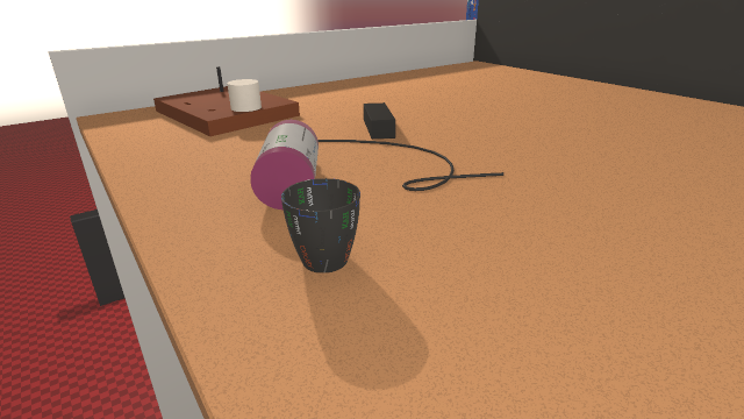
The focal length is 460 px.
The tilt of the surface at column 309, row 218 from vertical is 3°.
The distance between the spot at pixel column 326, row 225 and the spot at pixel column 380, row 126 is 0.363 meters.
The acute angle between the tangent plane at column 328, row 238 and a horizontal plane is 81°.
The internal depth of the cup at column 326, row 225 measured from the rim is 0.058 meters.
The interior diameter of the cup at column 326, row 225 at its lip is 0.060 meters.
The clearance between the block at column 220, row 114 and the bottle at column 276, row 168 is 0.155 meters.
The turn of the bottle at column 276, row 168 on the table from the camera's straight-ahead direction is 4°.
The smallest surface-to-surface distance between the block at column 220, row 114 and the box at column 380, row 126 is 0.117 meters.
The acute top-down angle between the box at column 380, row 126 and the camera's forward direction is 7°.
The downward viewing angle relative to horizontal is 27°.
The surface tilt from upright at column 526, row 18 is 0°.
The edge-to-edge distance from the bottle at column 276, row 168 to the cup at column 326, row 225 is 0.069 meters.
